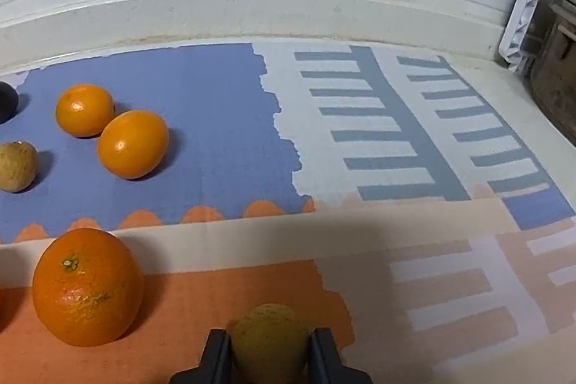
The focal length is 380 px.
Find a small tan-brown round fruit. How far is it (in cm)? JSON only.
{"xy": [271, 335], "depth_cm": 11.1}
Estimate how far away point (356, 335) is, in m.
0.137
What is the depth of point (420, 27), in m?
0.311
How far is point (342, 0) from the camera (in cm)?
28.4
